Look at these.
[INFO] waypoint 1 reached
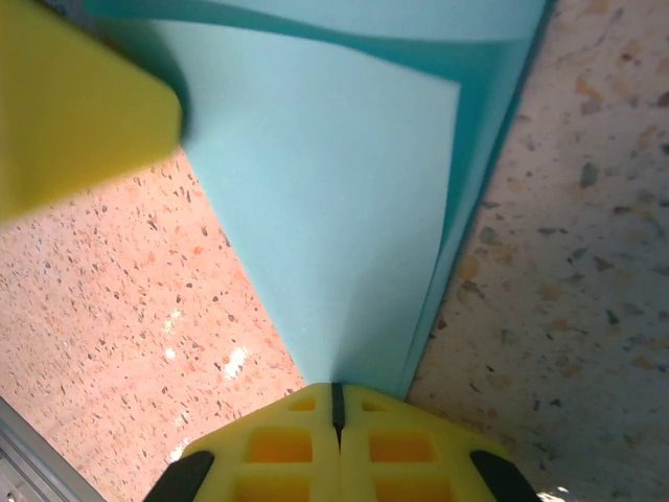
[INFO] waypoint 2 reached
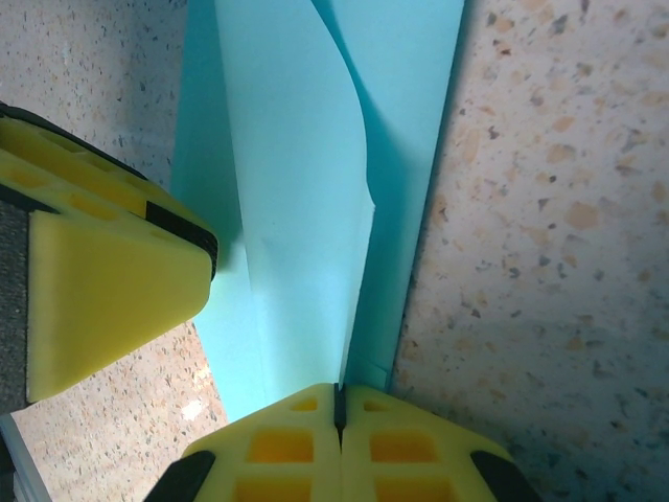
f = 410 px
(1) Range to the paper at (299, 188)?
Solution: 9.8 cm
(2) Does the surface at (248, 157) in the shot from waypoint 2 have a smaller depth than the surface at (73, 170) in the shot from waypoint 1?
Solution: No
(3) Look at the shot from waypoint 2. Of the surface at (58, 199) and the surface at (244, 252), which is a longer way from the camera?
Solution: The surface at (244, 252)
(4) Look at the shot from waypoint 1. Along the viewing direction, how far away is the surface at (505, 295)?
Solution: 6.6 cm
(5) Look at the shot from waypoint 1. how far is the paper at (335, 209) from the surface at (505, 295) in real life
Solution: 3.3 cm
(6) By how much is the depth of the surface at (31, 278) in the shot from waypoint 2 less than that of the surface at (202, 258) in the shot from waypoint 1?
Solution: 3.8 cm
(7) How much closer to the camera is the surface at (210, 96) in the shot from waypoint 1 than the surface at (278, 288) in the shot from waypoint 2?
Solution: 2.1 cm
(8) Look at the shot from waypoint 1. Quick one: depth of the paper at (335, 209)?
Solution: 7.7 cm
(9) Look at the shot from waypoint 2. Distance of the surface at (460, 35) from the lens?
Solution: 7.3 cm
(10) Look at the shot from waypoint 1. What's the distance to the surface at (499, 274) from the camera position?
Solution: 6.6 cm
